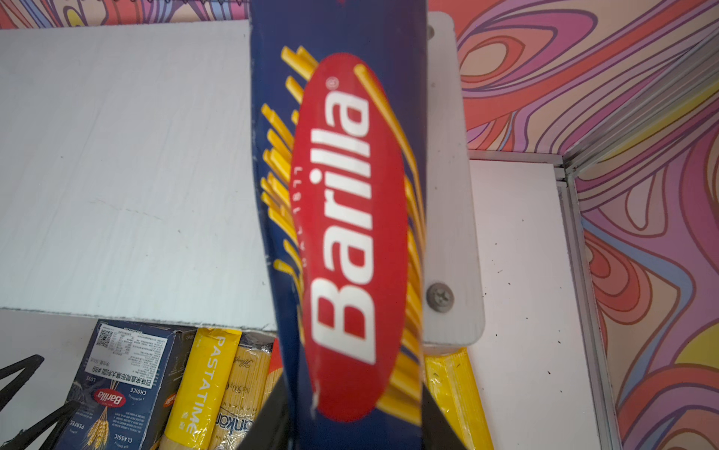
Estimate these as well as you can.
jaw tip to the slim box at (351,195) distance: 6.5 centimetres
